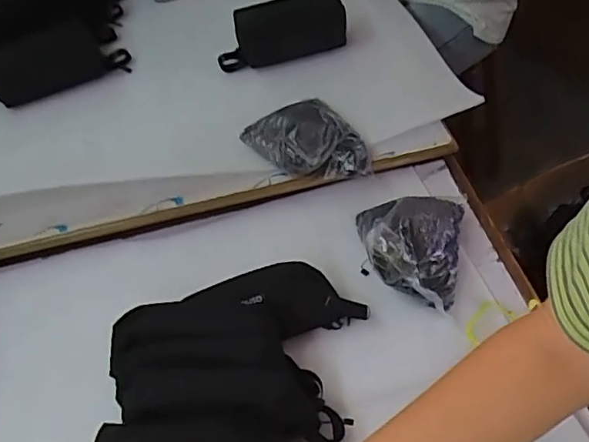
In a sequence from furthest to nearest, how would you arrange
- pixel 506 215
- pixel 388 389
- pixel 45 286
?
pixel 506 215
pixel 45 286
pixel 388 389

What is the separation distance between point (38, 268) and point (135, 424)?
335 millimetres

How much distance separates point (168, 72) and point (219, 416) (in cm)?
85.7

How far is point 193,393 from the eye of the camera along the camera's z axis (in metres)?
0.53

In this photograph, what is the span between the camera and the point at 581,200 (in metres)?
1.08

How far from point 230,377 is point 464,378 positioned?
23.3 cm

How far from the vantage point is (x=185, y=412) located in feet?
1.73

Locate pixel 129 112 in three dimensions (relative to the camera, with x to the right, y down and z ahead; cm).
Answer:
(-31.6, -20.8, 111.6)

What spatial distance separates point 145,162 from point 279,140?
1.694ft

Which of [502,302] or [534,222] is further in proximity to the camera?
[534,222]

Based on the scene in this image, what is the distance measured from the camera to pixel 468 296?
658mm

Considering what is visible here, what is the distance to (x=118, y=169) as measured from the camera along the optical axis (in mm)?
1182

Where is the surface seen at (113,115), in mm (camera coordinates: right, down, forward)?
(-342, -199, 1101)

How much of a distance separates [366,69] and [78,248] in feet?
2.34

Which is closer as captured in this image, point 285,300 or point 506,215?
point 285,300

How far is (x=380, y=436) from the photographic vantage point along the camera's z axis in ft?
1.31

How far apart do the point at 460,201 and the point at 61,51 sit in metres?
0.78

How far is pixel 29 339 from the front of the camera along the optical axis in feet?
2.44

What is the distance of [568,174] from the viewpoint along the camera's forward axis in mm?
1051

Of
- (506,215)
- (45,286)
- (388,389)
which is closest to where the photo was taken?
(388,389)

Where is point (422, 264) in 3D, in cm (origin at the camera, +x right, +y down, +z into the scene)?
(14.5, 5.0, 63.7)

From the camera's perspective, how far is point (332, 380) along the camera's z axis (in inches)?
23.74

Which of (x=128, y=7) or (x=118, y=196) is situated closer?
(x=118, y=196)
